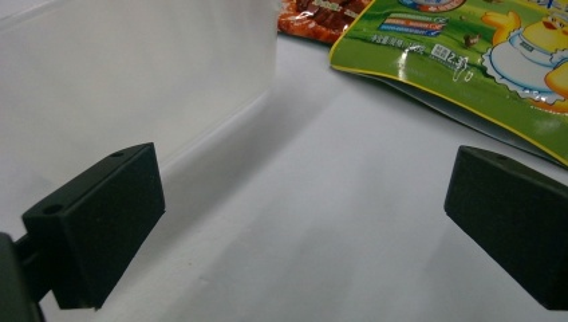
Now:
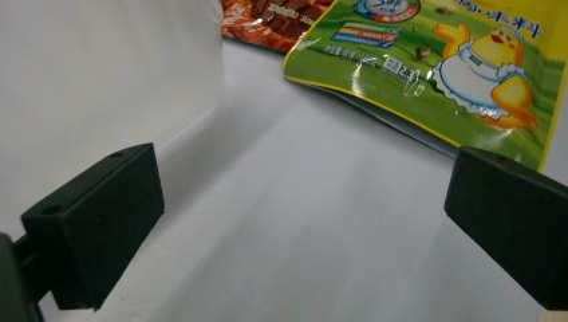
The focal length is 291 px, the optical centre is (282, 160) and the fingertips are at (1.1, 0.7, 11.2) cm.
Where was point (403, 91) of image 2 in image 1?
[452, 77]
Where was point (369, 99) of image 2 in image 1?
[416, 85]
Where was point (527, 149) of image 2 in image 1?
out of view
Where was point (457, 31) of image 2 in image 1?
[507, 19]
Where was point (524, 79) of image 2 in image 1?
out of view
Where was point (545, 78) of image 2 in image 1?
out of view
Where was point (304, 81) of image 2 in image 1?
[350, 69]
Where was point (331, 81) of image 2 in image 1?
[378, 68]
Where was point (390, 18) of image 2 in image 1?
[436, 8]
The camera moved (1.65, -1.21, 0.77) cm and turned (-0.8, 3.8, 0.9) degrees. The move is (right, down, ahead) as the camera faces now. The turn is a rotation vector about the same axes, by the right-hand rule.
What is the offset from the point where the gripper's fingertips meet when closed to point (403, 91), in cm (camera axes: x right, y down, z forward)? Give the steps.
In image 1: (452, 77)
Lens distortion: small
Without the rotation = (452, 77) rotated by (0.8, -3.8, -0.9) degrees = (426, 73)
Parallax in x = 426 - 403 = 23 px
Pixels from centre = 426 - 282 = 144 px
Depth = (focal length · move right - pixels from centre · move ahead) / parallax = (291 · 1.65 - 144 · 0.77) / 23 = (480.15 - 110.88) / 23 = 369.27 / 23 = 16.1 cm
Right of the camera = (x - centre x) · depth / focal length = (403 - 282) · 16.1 / 291 = 6.7 cm
Down from the camera = (y - centre y) · depth / focal length = (91 - 160) · 16.1 / 291 = -3.8 cm
Offset = (right, down, depth) - fingertips = (6.7, -3.8, 16.1) - (1.1, 0.7, 11.2) = (5.6, -4.5, 4.9) cm
Would closing now pinch that exact spot? no
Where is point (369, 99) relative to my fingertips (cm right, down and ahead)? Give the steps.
In image 1: (416, 85)
Lens distortion: small
Without the rotation = (416, 85) rotated by (0.8, -3.8, -0.9) degrees = (393, 81)
Parallax in x = 393 - 369 = 24 px
Pixels from centre = 393 - 282 = 111 px
Depth = (focal length · move right - pixels from centre · move ahead) / parallax = (291 · 1.65 - 111 · 0.77) / 24 = (480.15 - 85.47) / 24 = 394.68 / 24 = 16.4 cm
Right of the camera = (x - centre x) · depth / focal length = (369 - 282) · 16.4 / 291 = 4.9 cm
Down from the camera = (y - centre y) · depth / focal length = (99 - 160) · 16.4 / 291 = -3.4 cm
Offset = (right, down, depth) - fingertips = (4.9, -3.4, 16.4) - (1.1, 0.7, 11.2) = (3.8, -4.1, 5.2) cm
Would closing now pinch that exact spot? no
